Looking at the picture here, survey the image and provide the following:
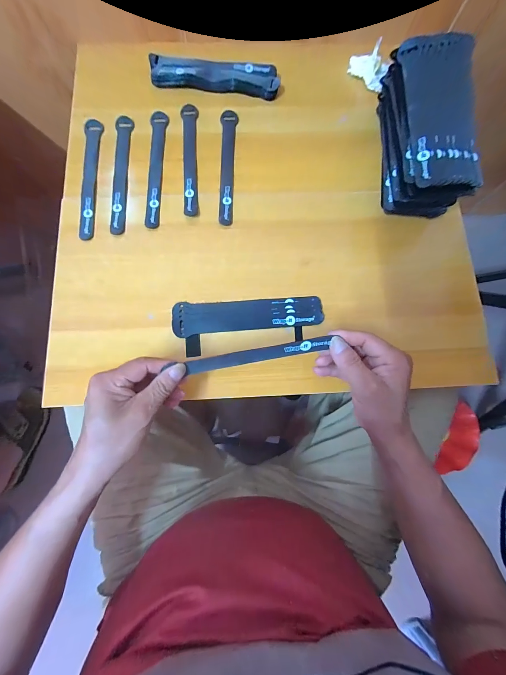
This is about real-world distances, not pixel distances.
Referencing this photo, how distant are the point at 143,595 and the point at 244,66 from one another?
716mm

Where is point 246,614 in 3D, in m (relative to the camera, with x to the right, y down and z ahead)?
(-0.005, 0.230, 0.225)

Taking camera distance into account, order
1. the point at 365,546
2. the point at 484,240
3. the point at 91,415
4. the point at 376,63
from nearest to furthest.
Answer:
1. the point at 91,415
2. the point at 365,546
3. the point at 376,63
4. the point at 484,240

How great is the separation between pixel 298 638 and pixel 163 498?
9.15 inches

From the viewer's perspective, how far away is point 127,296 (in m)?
0.371

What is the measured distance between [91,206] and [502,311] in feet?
3.905

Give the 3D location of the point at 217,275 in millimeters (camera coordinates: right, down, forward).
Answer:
(-50, -88, 385)

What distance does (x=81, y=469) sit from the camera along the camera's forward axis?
0.790ft

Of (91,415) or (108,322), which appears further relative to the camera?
(108,322)

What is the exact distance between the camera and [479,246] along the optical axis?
1.000 metres

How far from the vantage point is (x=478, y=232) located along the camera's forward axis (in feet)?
3.293

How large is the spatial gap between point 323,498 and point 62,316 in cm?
43.6

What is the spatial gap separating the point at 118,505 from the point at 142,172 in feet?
1.564

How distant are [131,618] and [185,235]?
1.435 feet

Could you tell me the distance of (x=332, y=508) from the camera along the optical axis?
381 mm

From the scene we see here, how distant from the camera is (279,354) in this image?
0.305 meters

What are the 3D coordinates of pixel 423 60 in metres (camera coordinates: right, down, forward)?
(0.212, -0.345, 0.338)

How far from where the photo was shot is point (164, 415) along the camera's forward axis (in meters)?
0.435

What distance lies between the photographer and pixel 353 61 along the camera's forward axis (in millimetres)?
449

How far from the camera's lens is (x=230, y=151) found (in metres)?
0.421

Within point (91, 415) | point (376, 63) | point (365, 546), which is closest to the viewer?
point (91, 415)

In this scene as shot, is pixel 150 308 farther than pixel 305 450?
No
